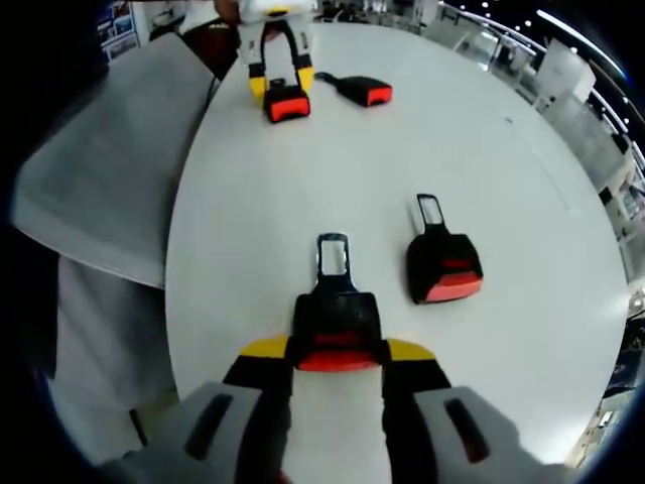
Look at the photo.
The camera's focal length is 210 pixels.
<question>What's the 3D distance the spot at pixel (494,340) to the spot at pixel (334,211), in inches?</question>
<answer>6.8 in</answer>
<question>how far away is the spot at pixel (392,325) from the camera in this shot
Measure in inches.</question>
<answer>5.2 in</answer>
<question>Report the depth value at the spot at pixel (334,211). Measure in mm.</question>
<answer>168 mm</answer>
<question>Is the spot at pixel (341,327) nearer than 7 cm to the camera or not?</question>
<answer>no</answer>
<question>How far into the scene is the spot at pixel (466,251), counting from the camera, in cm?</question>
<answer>12.5 cm</answer>
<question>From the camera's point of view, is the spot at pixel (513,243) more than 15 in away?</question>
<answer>no</answer>
